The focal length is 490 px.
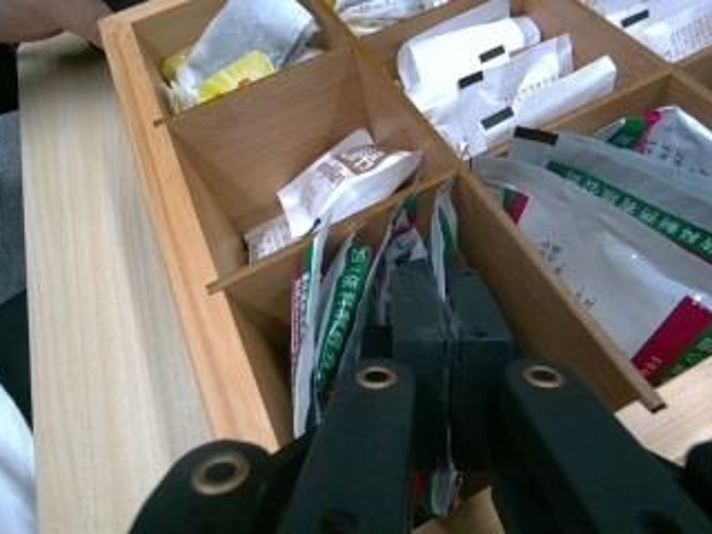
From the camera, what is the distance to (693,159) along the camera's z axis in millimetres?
120

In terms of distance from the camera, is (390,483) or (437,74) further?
(437,74)

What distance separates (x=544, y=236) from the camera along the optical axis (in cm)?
12.7

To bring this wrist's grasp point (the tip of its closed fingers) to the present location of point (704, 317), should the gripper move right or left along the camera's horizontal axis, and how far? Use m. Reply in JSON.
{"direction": "right", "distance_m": 0.060}

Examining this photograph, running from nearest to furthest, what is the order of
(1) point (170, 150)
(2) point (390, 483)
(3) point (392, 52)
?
1. (2) point (390, 483)
2. (1) point (170, 150)
3. (3) point (392, 52)

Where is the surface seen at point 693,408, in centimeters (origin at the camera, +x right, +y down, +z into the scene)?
(6.3, 2.7, 8.6)

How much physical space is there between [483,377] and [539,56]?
13.0cm

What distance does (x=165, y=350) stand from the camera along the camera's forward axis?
0.200 meters

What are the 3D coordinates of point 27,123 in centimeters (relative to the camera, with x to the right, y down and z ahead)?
(-19.5, -8.6, 30.0)

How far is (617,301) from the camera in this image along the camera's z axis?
115 millimetres

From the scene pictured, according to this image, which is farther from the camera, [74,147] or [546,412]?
[74,147]

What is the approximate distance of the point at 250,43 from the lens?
0.187 m

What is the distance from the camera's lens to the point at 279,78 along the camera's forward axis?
0.163 metres

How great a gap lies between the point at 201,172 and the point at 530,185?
0.375 feet

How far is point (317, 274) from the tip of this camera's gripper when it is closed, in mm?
26

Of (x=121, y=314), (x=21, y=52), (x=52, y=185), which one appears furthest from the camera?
(x=21, y=52)

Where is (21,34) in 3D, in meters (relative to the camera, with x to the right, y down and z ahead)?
(-0.184, -0.128, 0.278)

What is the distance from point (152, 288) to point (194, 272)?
0.106 metres

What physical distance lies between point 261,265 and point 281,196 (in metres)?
0.083

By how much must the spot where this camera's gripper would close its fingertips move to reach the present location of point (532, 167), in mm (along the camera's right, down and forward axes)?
(28, -31, 7)

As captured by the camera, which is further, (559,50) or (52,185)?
(52,185)

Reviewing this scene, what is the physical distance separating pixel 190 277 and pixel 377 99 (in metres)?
0.088

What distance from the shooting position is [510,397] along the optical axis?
0.212 feet

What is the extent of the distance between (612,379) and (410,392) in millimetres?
54

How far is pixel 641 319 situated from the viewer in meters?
0.110

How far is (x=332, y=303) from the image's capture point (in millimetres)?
89

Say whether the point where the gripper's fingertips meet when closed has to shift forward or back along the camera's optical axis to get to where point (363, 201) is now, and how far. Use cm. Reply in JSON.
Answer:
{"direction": "forward", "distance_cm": 3.9}
